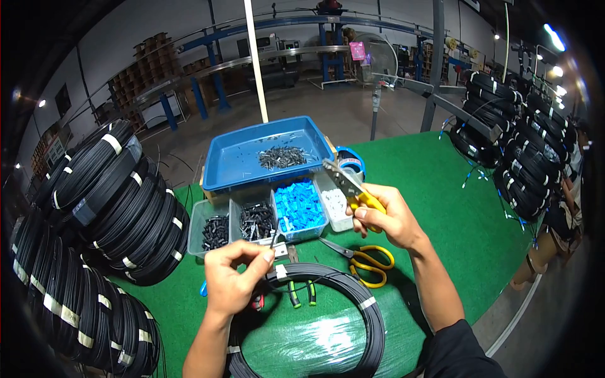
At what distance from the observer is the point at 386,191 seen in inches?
9.56

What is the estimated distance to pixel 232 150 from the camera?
2.039ft

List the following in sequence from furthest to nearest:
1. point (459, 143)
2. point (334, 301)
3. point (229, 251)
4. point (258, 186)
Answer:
point (459, 143)
point (258, 186)
point (334, 301)
point (229, 251)

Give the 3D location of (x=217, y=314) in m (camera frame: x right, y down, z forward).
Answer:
(-0.105, 0.156, 0.191)

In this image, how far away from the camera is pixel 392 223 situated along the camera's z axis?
0.214m

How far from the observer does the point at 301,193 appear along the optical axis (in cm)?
49.3

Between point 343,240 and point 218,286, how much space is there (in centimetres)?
33.6

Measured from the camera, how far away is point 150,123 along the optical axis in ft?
10.861

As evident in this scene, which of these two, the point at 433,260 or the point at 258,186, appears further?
the point at 258,186

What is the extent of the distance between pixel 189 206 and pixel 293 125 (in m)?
0.459

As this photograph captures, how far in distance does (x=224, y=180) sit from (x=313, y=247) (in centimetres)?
30.4

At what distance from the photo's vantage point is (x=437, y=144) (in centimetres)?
68.6

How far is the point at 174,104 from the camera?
3195 millimetres

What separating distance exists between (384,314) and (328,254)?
19.7cm

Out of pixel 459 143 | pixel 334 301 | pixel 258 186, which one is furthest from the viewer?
pixel 459 143

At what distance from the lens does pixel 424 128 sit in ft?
2.569

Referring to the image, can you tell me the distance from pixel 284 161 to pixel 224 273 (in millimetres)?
387

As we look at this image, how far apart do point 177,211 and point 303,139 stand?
451 mm

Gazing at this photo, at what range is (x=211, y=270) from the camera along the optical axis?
0.200 meters

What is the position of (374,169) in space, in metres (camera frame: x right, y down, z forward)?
(0.250, -0.072, 0.627)

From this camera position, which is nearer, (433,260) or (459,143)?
(433,260)

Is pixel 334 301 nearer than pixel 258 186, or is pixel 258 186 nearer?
pixel 334 301

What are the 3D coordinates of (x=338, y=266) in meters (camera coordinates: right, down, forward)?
(0.087, 0.172, 0.415)
